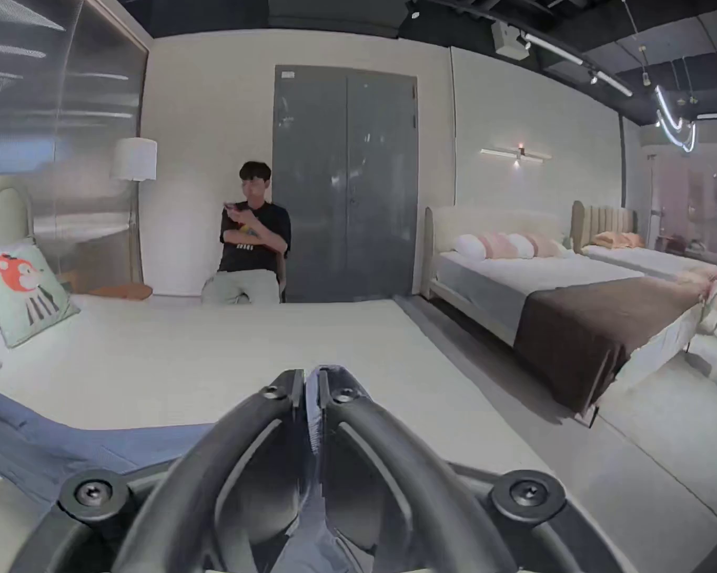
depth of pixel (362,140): 2.659 m
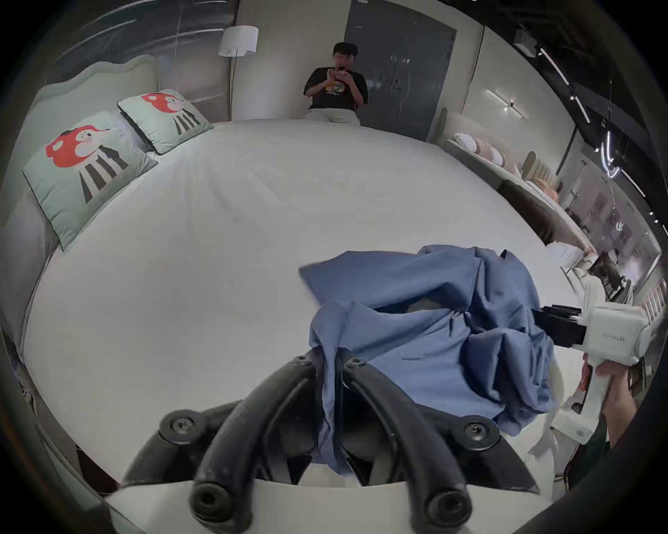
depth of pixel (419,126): 2.241 m
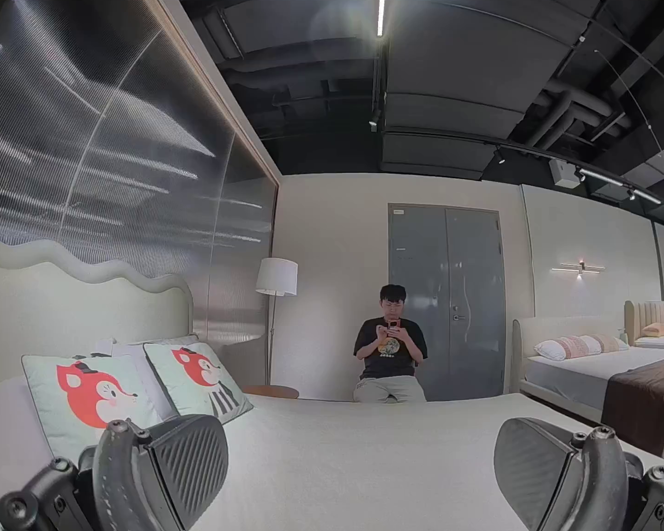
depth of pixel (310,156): 3.443 m
